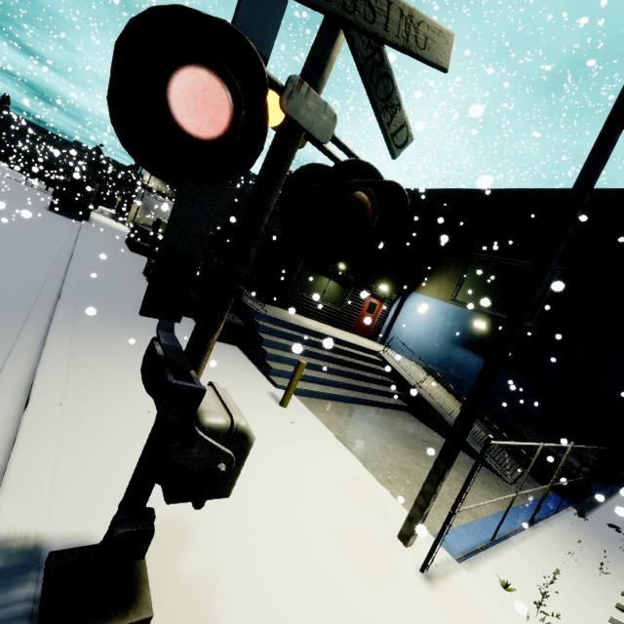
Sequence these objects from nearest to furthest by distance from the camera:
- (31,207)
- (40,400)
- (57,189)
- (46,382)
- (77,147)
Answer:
(40,400)
(46,382)
(31,207)
(57,189)
(77,147)

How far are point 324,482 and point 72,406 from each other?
3896mm

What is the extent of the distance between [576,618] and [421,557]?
2782mm

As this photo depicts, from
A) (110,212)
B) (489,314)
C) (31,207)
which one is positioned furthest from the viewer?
(110,212)

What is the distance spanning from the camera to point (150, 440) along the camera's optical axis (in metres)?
2.23

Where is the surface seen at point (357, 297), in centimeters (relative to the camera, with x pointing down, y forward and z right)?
(-73, 1616, 235)

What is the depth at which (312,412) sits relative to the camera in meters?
8.06

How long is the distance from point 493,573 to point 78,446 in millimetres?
6381

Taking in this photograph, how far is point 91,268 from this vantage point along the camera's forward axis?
12.0 metres

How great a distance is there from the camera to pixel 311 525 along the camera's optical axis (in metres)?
4.09

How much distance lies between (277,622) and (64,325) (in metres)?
6.54

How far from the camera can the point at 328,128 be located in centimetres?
209

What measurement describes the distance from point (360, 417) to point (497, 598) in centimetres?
503

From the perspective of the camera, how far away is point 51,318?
700cm

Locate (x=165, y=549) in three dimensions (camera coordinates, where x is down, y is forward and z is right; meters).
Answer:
(2.25, 2.96, -1.39)

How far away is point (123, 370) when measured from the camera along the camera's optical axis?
580cm

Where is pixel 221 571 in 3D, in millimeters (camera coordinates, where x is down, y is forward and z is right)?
(2497, 2998, -867)

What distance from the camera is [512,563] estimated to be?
217 inches

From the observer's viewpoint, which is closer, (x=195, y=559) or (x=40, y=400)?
(x=195, y=559)

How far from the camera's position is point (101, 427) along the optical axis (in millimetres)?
4148

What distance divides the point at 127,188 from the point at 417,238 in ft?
193

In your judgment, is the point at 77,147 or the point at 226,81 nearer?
the point at 226,81

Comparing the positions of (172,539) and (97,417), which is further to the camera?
(97,417)
